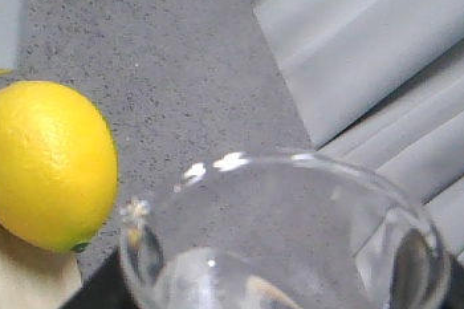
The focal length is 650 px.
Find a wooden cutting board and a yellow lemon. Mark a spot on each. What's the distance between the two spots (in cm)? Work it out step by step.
Wooden cutting board: pixel (19, 281), depth ≈ 31.2 cm
Yellow lemon: pixel (41, 145), depth ≈ 29.3 cm
Offset across the image ≈ 6.9 cm
Depth offset = 31.2 − 29.3 = 1.9 cm
Distance = √(offset across the image² + depth offset²) = √(6.9² + 1.9²) = 7.2 cm
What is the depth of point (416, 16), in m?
0.62
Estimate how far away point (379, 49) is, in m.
0.64
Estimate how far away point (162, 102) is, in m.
0.51
